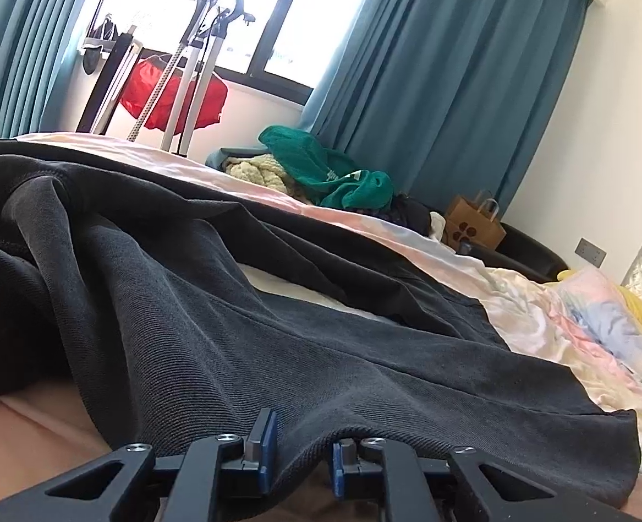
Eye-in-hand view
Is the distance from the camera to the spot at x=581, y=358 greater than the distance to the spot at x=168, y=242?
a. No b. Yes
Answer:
b
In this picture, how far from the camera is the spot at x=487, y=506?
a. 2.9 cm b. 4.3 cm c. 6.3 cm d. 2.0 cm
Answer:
c
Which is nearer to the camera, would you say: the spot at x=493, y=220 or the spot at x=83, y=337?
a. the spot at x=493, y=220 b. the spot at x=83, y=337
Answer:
b
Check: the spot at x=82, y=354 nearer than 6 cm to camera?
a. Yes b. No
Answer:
b
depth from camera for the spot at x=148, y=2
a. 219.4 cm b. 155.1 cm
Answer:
b
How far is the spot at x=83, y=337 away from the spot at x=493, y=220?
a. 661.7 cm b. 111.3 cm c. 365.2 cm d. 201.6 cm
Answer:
d
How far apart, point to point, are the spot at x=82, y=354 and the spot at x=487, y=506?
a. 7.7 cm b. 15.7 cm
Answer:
b
